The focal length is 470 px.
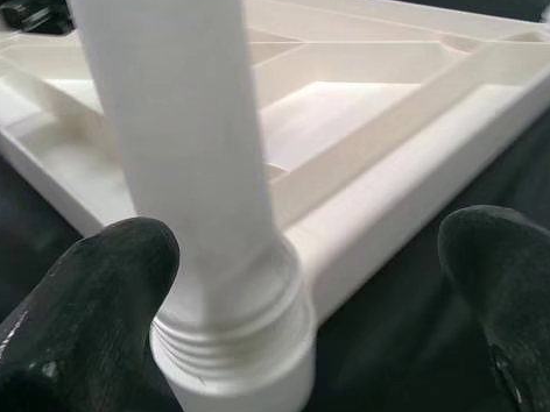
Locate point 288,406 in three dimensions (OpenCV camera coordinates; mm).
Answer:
(4, 59, 141)

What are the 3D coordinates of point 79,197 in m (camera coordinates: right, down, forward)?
(-0.094, -0.004, 0.225)

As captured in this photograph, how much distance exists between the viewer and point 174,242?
10.0cm

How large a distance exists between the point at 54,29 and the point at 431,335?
205 mm

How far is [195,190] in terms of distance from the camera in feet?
0.364

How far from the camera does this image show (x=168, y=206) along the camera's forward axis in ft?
0.375

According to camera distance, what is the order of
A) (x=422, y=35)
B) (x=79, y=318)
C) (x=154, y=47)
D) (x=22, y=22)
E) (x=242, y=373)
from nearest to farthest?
(x=79, y=318) → (x=154, y=47) → (x=242, y=373) → (x=22, y=22) → (x=422, y=35)

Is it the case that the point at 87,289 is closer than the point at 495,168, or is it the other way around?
the point at 87,289

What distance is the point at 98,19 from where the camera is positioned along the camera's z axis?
0.094 metres

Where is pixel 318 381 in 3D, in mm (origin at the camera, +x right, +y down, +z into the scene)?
(14, 57, 156)

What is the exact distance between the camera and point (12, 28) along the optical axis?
20.8 centimetres

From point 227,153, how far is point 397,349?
0.102m

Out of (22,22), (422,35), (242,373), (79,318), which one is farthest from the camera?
(422,35)

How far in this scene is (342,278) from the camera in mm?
177

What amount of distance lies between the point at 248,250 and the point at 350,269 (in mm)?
64

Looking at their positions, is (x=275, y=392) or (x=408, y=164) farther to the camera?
(x=408, y=164)

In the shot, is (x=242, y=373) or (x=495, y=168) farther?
(x=495, y=168)

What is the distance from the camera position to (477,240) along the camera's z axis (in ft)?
0.290

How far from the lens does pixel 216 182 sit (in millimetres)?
111

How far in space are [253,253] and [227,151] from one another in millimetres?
38

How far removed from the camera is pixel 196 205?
11.3cm

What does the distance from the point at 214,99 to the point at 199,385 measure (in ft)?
0.278
